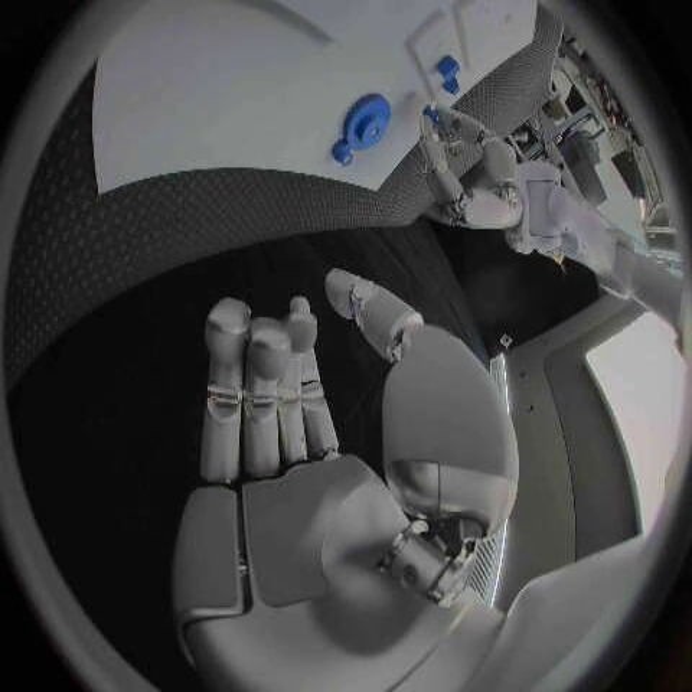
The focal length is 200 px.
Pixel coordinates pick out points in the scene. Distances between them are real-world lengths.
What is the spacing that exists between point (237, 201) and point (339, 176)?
147mm

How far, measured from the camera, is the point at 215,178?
0.128 metres

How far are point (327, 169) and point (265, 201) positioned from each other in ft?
0.284

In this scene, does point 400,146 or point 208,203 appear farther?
point 400,146

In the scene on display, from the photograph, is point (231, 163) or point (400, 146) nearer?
point (231, 163)

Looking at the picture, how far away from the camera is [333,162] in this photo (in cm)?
20.6

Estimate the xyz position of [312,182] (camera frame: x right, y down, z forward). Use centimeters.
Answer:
(-3.7, -17.3, 22.2)

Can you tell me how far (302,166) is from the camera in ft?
0.604

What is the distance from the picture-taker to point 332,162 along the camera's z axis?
20.5 centimetres

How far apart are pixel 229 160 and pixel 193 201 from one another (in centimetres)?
4.5

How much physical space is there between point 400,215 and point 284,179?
1.577 feet

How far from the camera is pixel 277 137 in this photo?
0.133 metres

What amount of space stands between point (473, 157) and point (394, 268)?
1190 mm

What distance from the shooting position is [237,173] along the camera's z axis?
141mm

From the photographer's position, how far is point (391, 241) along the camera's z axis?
168.3 centimetres

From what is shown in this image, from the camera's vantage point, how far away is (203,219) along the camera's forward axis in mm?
155

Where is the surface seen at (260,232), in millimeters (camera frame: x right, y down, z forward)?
(-111, -125, 239)

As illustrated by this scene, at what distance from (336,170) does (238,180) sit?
0.135 meters

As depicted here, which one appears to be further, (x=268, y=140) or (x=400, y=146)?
(x=400, y=146)

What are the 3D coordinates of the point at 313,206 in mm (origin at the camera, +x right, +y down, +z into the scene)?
(-42, -172, 271)

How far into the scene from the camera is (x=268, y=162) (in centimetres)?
15.2
